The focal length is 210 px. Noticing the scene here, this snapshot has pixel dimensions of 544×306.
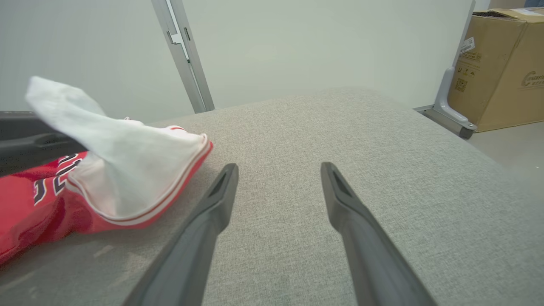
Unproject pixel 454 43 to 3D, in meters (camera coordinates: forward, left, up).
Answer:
(0.796, -0.716, 0.426)

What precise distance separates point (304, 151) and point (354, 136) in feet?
0.252

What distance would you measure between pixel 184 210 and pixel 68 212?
0.101 meters

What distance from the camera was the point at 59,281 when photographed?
17.3 cm

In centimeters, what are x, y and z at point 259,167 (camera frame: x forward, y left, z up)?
(26.1, 1.5, -2.0)

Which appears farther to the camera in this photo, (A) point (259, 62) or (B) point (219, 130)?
(A) point (259, 62)

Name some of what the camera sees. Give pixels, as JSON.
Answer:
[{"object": "white sleeve", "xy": [123, 165]}]

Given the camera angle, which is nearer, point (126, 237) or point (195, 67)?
point (126, 237)

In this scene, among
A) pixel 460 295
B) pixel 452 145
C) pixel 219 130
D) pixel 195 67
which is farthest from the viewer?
pixel 195 67

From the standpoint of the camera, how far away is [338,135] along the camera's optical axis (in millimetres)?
301

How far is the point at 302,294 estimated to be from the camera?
15.6cm

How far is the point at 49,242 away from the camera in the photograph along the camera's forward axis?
7.96 inches

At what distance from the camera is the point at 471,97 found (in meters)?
0.873

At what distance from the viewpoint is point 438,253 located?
0.167 m

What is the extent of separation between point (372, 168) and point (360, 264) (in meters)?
0.200

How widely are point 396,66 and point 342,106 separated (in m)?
0.598

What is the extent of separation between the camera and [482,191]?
0.208m

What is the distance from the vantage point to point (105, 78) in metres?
0.599
